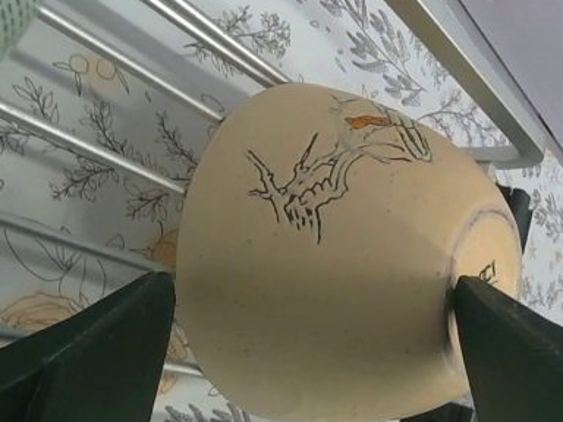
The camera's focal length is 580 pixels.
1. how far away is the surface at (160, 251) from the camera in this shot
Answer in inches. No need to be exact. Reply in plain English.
The camera sees the surface at (160, 251) at a depth of 8in.
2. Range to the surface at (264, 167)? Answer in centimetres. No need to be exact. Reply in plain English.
The surface at (264, 167) sits 14cm from the camera.
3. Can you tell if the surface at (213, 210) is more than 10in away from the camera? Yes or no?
no
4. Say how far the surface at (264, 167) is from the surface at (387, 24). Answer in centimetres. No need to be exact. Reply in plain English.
The 3D distance between the surface at (264, 167) and the surface at (387, 24) comes to 19cm.
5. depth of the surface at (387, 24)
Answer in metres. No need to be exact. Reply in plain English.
Relative to the camera, the surface at (387, 24) sits at a depth of 0.29m.
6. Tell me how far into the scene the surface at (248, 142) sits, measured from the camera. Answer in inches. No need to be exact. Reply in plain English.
The surface at (248, 142) lies at roughly 6in from the camera.
